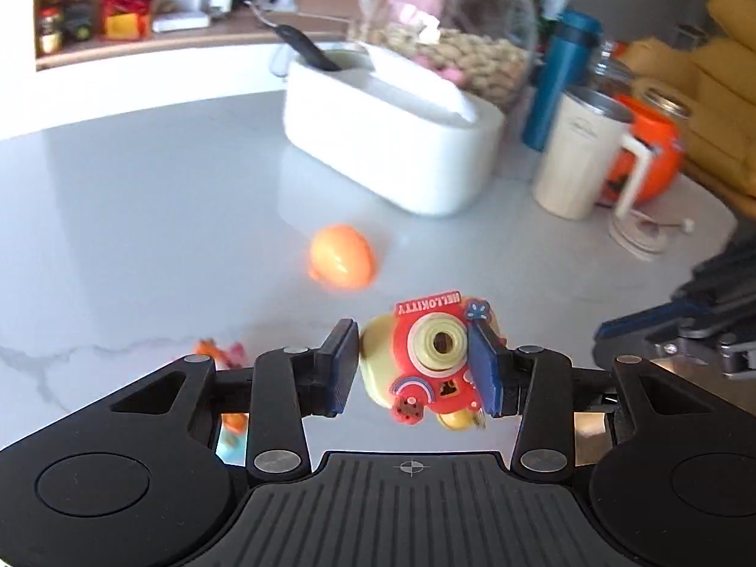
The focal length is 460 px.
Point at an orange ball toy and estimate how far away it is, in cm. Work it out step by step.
Location: (342, 266)
Edge pixels: (306, 257), (376, 257)
Size in pixels = 376 − 306 = 70 px
True size ≈ 5.5 cm
Depth = focal length × true size / size in pixels = 460 × 5.5 / 70 = 36.1 cm
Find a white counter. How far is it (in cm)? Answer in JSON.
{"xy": [107, 215], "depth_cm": 33.6}
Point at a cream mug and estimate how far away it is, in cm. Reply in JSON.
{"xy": [578, 155], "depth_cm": 45.8}
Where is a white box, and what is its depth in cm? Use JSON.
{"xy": [391, 142], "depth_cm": 41.4}
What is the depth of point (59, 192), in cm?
34.3
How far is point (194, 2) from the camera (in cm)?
138.9
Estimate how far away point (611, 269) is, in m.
0.440
